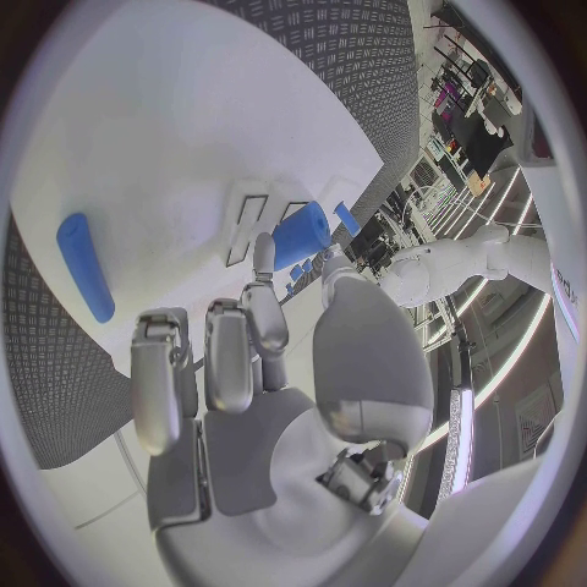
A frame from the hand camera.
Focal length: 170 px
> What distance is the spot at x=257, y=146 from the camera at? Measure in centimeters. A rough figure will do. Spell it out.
eight centimetres
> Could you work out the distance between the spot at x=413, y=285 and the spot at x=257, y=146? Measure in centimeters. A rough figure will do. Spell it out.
thirty-seven centimetres
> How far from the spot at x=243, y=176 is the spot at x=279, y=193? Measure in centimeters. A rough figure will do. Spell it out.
three centimetres
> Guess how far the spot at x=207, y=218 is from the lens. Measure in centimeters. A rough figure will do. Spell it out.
nine centimetres
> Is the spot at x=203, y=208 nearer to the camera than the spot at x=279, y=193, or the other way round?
the spot at x=203, y=208
